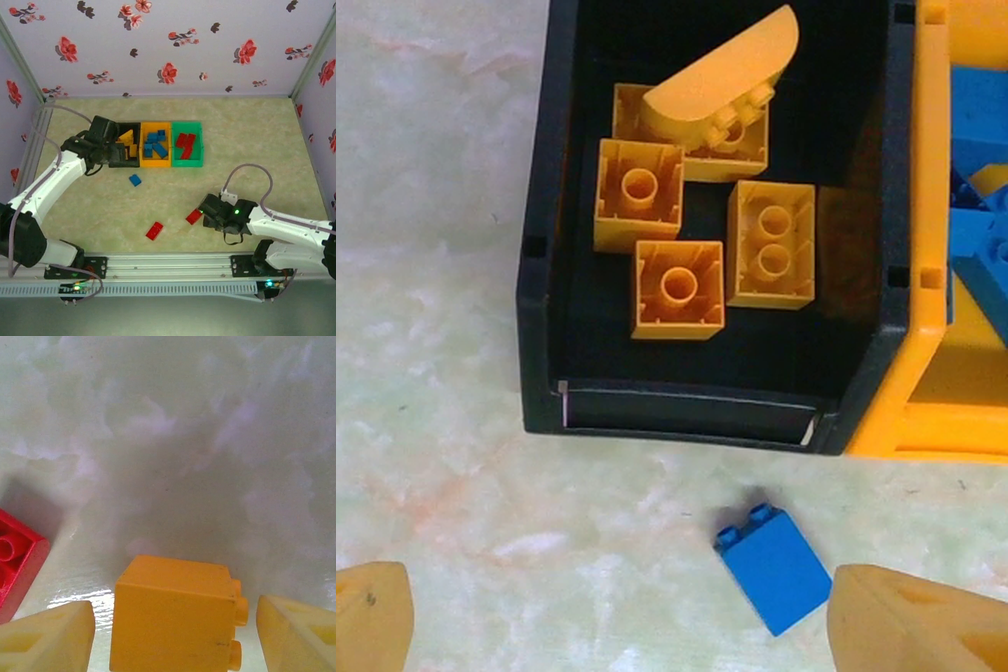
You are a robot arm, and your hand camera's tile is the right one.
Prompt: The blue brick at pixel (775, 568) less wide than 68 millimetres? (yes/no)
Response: Yes

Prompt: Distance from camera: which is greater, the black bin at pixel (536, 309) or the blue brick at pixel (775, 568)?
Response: My answer is the blue brick.

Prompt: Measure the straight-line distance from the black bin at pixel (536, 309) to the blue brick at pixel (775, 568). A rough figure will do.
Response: Best guess: 141 millimetres.

